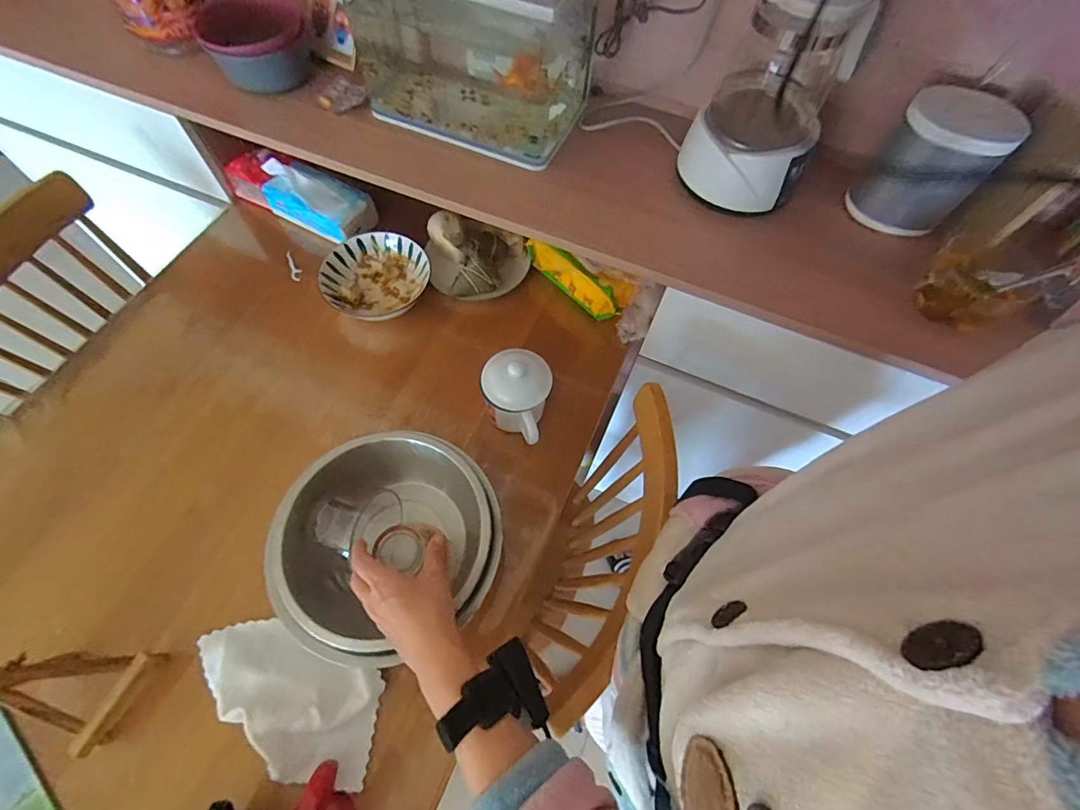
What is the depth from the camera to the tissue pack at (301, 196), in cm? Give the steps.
Edge pixels: (231, 161), (373, 229)
Real span parallel to the image plane ≈ 27.6 cm
Span in pixels = √((373 − 231)² + (229 − 161)²) = 157 px
Focal length ≈ 470 px
Distance = focal length × real span ÷ span in pixels = 470 × 27.6 ÷ 157 = 82.6 cm
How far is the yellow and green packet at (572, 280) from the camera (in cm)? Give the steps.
Edge pixels: (527, 240), (616, 315)
Real span parallel to the image plane ≈ 19.0 cm
Span in pixels = √((616 − 527)² + (315 − 240)²) = 116 px
Distance = focal length × real span ÷ span in pixels = 470 × 19.0 ÷ 116 = 77.0 cm
